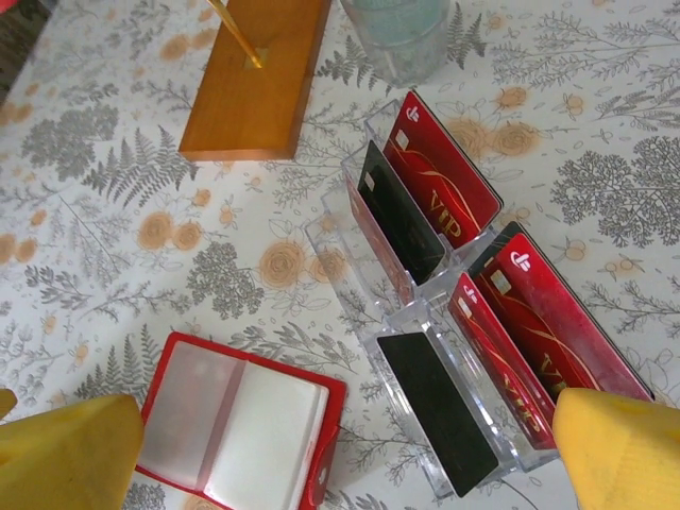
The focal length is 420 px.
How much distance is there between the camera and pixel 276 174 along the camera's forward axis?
37.8cm

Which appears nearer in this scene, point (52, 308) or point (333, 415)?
point (333, 415)

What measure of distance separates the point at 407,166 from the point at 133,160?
34.0 centimetres

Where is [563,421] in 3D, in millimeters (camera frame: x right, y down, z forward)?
(49, 37, 91)

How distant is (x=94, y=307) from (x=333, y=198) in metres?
0.26

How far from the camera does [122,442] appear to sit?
0.09 m

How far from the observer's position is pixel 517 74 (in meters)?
0.33

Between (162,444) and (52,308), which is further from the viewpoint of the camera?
(52,308)

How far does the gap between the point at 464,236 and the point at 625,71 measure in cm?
21.8

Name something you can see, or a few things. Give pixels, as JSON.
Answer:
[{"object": "clear plastic tray", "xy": [424, 317]}]

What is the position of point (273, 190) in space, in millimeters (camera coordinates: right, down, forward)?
(-62, -57, 373)

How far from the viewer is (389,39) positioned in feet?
1.06

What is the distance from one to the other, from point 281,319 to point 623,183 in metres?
0.27

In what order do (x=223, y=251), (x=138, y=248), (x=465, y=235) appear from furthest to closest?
(x=138, y=248) → (x=223, y=251) → (x=465, y=235)

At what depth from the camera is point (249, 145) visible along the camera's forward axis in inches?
14.86

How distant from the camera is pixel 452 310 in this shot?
239 millimetres

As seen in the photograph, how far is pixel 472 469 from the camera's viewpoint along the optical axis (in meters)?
0.21

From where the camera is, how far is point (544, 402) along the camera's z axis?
0.581ft
